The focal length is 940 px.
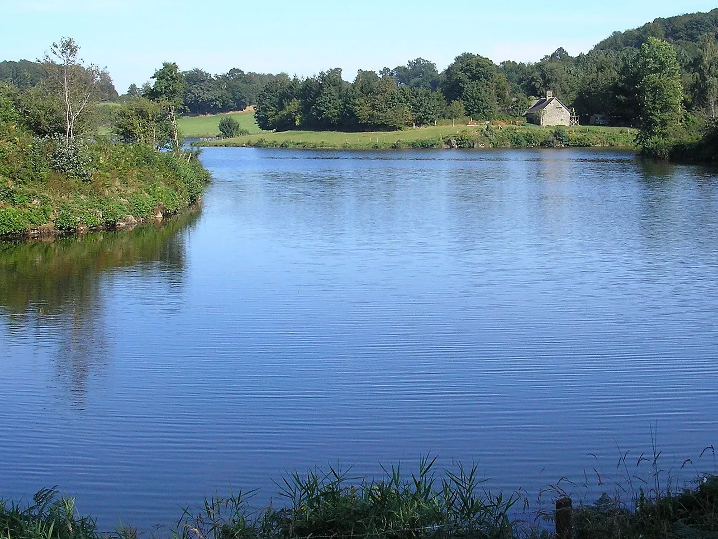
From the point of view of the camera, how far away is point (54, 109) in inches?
1285

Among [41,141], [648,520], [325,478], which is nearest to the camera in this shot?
[648,520]

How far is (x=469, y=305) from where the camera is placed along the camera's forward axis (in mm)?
15358

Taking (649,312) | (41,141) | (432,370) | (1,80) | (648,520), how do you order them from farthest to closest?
(1,80), (41,141), (649,312), (432,370), (648,520)

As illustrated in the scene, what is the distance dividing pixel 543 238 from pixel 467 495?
1793 centimetres

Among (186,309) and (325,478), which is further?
(186,309)

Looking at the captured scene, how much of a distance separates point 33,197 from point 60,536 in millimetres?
22600

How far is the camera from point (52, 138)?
2905 centimetres

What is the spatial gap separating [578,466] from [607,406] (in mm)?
1909

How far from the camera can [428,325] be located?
13897 mm

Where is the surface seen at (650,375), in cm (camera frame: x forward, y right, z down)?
(1083, 340, 124)

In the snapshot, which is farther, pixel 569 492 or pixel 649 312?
pixel 649 312

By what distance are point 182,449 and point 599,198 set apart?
28.7 meters

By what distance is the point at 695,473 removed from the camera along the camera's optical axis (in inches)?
297

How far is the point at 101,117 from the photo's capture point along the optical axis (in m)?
38.5

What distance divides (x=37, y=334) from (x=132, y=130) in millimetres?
28989

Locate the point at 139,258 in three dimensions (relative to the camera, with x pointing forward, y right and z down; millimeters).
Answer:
(22091, -4979, -257)

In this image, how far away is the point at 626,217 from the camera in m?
28.3

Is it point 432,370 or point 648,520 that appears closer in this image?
point 648,520

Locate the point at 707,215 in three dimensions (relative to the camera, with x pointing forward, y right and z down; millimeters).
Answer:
(28072, 10632, -1641)

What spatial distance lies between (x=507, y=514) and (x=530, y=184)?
121ft

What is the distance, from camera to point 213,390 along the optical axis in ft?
35.8

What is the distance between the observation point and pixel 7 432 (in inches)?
379
